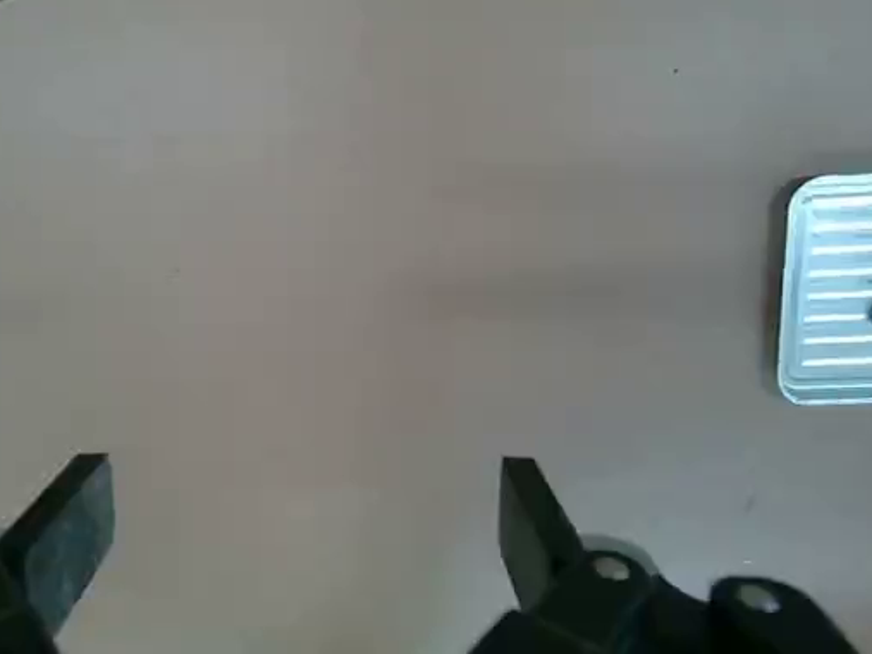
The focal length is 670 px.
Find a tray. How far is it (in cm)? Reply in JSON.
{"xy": [835, 288], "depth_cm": 56.6}
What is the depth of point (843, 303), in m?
0.57
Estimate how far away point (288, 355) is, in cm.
59.5
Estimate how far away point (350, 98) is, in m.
0.55
